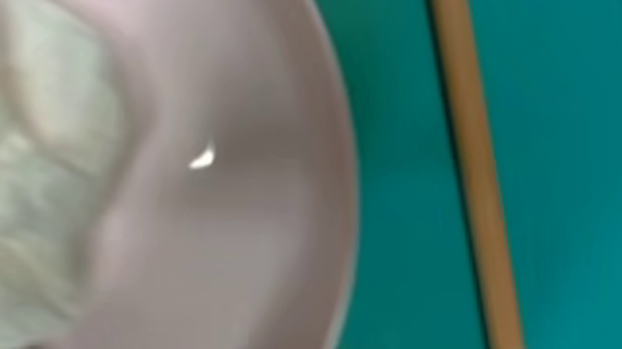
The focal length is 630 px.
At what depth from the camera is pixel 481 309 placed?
15.1 cm

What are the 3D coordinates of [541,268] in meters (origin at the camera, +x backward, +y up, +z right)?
(-0.151, -0.022, 0.053)

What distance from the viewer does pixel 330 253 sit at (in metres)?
0.13

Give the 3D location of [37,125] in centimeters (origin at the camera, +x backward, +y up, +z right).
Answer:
(-12.3, 1.0, -5.5)

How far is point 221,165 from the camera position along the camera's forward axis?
0.448ft

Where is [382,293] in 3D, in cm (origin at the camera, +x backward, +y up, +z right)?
(-15.0, -2.8, 1.6)

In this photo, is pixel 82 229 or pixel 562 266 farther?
pixel 562 266

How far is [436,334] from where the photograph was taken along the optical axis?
0.15m

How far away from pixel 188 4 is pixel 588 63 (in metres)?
0.09

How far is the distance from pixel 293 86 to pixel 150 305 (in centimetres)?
6.1

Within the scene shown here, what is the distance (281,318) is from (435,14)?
0.242 feet

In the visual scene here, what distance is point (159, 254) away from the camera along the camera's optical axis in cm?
14.1

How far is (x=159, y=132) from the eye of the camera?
5.40 inches

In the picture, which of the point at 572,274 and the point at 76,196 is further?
the point at 572,274

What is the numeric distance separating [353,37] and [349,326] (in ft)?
0.22

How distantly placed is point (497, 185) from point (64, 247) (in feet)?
0.31

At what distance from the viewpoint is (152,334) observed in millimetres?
144

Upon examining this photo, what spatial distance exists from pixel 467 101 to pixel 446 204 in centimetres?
2.4

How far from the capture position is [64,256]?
127mm

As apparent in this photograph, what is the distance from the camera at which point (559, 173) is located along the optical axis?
0.485ft

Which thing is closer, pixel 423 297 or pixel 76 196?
pixel 76 196
